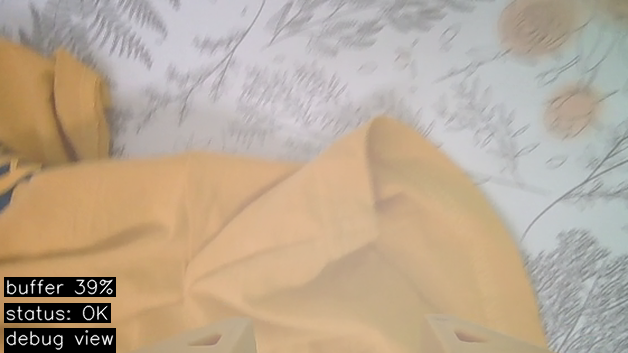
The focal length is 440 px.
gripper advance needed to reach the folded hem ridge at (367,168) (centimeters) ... 10
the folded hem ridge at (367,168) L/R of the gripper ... right
